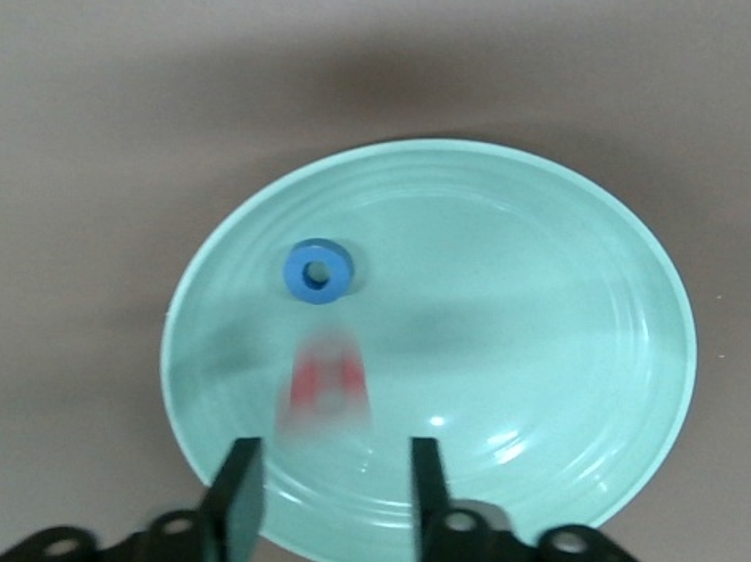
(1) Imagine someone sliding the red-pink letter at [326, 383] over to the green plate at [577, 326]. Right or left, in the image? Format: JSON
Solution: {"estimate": "right"}
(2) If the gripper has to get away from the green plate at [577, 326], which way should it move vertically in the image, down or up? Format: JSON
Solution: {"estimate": "down"}
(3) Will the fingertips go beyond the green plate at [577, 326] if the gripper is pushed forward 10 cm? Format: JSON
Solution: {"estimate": true}
